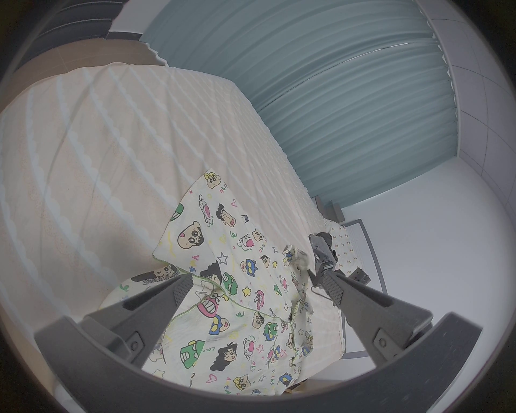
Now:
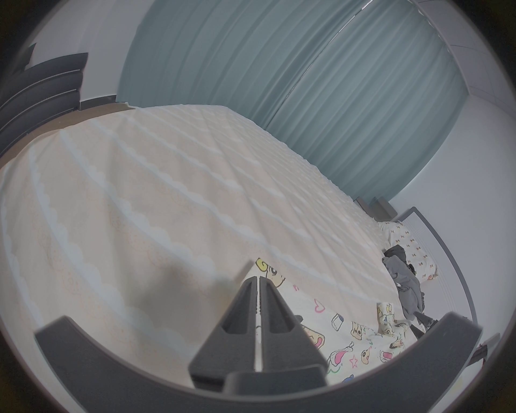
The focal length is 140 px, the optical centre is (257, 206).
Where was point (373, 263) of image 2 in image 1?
[297, 226]
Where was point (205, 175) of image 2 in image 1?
[208, 126]
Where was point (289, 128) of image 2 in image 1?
[278, 118]
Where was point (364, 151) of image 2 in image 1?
[332, 159]
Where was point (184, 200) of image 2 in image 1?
[197, 132]
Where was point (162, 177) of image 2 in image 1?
[189, 119]
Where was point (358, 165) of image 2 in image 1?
[324, 168]
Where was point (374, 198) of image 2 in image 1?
[330, 202]
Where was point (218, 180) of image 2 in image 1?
[213, 131]
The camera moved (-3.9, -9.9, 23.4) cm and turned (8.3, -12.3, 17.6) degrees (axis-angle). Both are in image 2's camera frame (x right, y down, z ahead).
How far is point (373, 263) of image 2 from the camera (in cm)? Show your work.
Same point in image 1: (297, 226)
Lens distortion: too large to triangulate
Depth by eye ≈ 41.0 cm
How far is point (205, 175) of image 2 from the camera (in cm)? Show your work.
Same point in image 1: (208, 126)
Lens distortion: too large to triangulate
Depth by eye ≈ 23.2 cm
